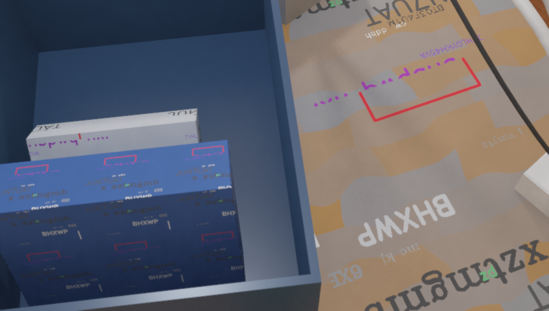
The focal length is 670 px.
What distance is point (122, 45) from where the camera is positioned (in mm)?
845

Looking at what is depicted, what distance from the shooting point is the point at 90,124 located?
69.6cm

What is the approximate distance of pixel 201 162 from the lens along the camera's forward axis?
58.1cm

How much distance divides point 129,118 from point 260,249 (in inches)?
7.61

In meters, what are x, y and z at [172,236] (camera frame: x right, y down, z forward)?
(-0.090, 0.071, 0.591)

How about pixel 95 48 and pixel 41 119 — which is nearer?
pixel 41 119

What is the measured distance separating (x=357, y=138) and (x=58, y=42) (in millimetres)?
386

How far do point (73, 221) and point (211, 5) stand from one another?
1.139 feet

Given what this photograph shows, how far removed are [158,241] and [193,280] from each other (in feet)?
0.213

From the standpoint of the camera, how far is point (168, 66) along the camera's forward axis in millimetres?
827

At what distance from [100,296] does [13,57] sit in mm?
293

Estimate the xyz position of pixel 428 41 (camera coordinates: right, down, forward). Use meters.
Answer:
(0.192, -0.142, 0.841)

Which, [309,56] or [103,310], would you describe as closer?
[103,310]

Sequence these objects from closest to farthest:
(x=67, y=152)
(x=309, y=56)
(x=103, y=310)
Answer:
(x=103, y=310)
(x=67, y=152)
(x=309, y=56)

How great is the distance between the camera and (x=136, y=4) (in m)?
0.788

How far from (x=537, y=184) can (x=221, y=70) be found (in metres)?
0.384

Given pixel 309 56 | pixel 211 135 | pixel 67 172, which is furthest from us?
pixel 309 56

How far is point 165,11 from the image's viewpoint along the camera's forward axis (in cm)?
80.3

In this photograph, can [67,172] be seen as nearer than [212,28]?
Yes

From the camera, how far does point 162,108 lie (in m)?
0.797

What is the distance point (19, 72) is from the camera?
2.489 feet

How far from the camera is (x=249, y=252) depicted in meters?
0.706

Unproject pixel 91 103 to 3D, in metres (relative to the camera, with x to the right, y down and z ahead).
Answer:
(-0.218, -0.062, 0.803)
